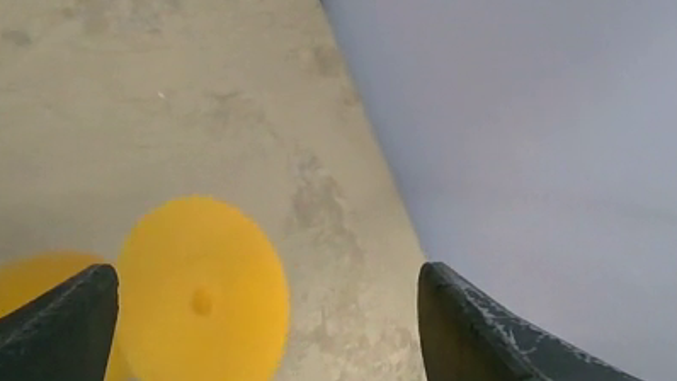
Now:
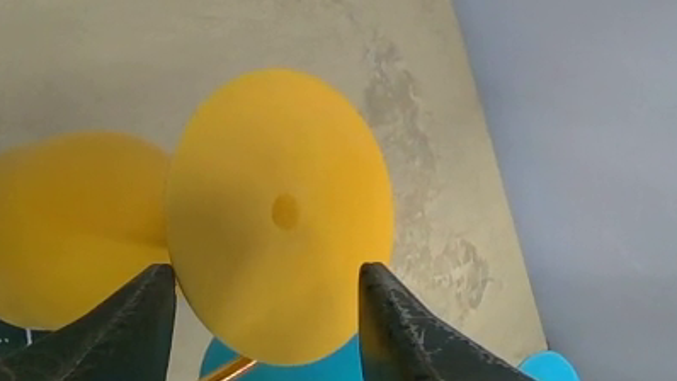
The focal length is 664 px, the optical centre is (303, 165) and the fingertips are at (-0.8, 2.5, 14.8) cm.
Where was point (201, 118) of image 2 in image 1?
[137, 235]
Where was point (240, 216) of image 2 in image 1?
[170, 301]
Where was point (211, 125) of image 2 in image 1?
[144, 237]
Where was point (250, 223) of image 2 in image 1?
[178, 306]
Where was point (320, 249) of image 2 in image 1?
[230, 330]
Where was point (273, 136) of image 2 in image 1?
[190, 242]
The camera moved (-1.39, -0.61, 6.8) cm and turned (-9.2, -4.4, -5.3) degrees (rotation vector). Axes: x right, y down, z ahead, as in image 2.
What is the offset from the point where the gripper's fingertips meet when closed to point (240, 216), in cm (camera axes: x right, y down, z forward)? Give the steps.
Same point in image 1: (170, 301)
Lens distortion: small
Without the rotation = (170, 301) rotated by (9.2, 4.4, 5.3) degrees = (218, 182)
Disparity in y = 182 - 216 = -34 px
Pixels from centre = 182 - 165 = 17 px
Depth = (focal length · move down - pixels from centre · move ahead) / disparity = (664 · (-0.61) - 17 · 6.8) / (-34) = (-405.04 - 115.6) / (-34) = -520.64 / (-34) = 15.3 cm
Right of the camera = (x - centre x) · depth / focal length = (240 - 303) · 15.3 / 664 = -1.5 cm
Down from the camera = (y - centre y) · depth / focal length = (216 - 165) · 15.3 / 664 = 1.2 cm
From the fingertips = (right, down, depth) - fingertips = (-1.5, 1.2, 15.3) - (-0.8, 2.5, 14.8) = (-0.7, -1.3, 0.5) cm
Between the fingers? maybe
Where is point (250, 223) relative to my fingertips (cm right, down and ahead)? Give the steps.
Same point in image 1: (178, 306)
Lens distortion: small
Without the rotation = (178, 306) rotated by (9.2, 4.4, 5.3) degrees = (225, 187)
Disparity in y = 187 - 223 = -36 px
Pixels from centre = 187 - 165 = 22 px
Depth = (focal length · move down - pixels from centre · move ahead) / disparity = (664 · (-0.61) - 22 · 6.8) / (-36) = (-405.04 - 149.6) / (-36) = -554.64 / (-36) = 15.4 cm
Right of the camera = (x - centre x) · depth / focal length = (250 - 303) · 15.4 / 664 = -1.2 cm
Down from the camera = (y - centre y) · depth / focal length = (223 - 165) · 15.4 / 664 = 1.3 cm
From the fingertips = (right, down, depth) - fingertips = (-1.2, 1.3, 15.4) - (-0.8, 2.5, 14.8) = (-0.4, -1.2, 0.6) cm
Between the fingers? maybe
